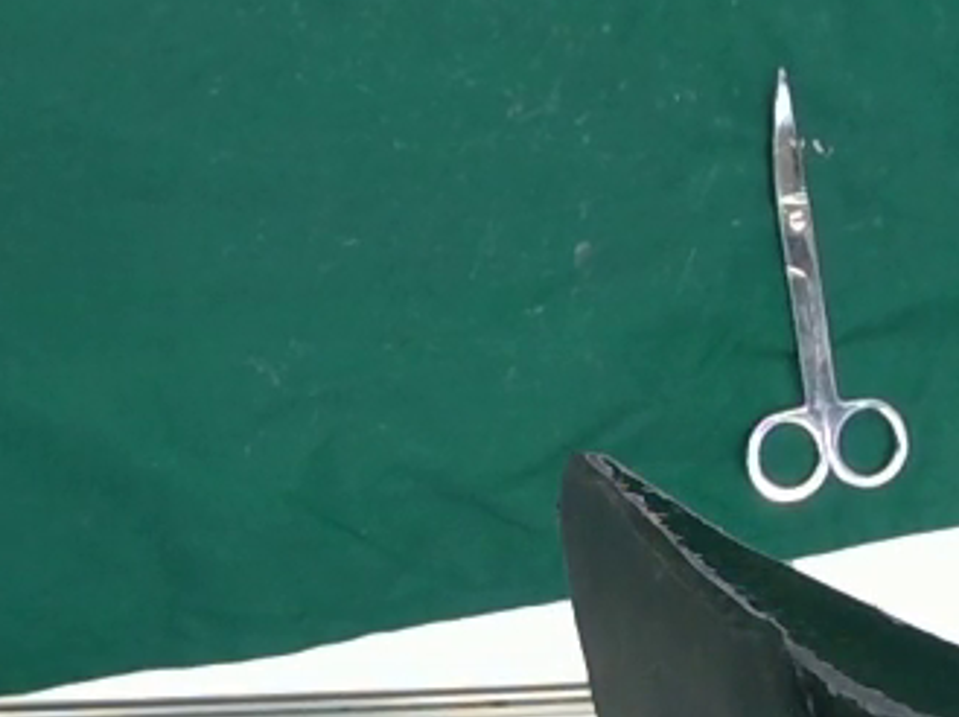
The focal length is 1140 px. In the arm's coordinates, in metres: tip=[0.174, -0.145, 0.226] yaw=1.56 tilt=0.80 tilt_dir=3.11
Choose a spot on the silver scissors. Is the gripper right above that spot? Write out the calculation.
Silver scissors: at (826, 412)
Where the gripper would land: (283, 338)
Gap right in the image ≈ 0.175 m
Gap up in the image ≈ -0.023 m
Image right, in the arm's axes = (cos(yaw), sin(yaw)) = (cos(1.56), sin(1.56)) = (0.011, 1.000)
Image up, in the arm's axes = (-sin(yaw), cos(yaw)) = (-1.000, 0.011)
Move = gap right * image right + gap up * image up = 0.175 * (0.011, 1.000) + (-0.023) * (-1.000, 0.011) = (0.025, 0.175) m
Goal = tip + move = (0.174, -0.145) + (0.025, 0.175) = (0.199, 0.030) m
Distance to move = sqrt(0.025^2 + 0.175^2) = 0.177 m
Lined up (within 0.02 m)? 0.177 >= 0.02, so no
